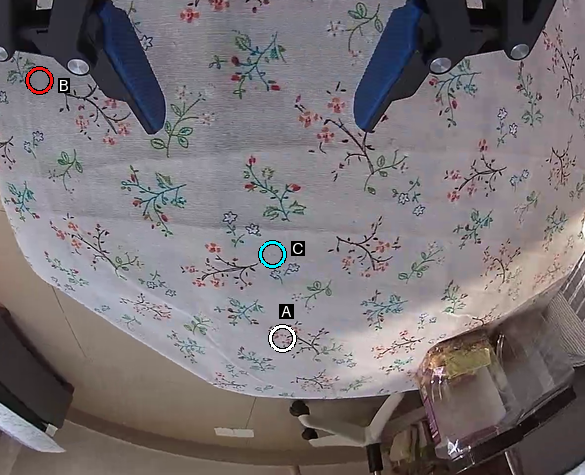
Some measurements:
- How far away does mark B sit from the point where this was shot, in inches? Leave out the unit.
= 5.0
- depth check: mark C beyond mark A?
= no
